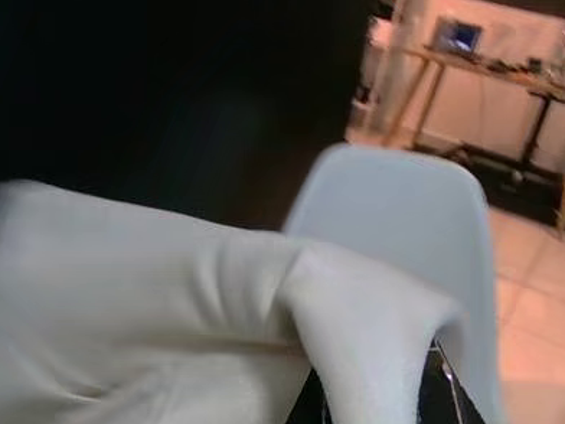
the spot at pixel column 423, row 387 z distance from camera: 76 mm
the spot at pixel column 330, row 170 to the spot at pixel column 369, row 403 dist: 757 mm
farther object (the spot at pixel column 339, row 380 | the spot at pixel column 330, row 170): the spot at pixel column 330, row 170
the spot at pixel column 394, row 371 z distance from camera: 77 mm
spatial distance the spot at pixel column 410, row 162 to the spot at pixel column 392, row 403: 763 mm
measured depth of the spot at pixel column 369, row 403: 73 mm
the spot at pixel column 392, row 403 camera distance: 73 mm
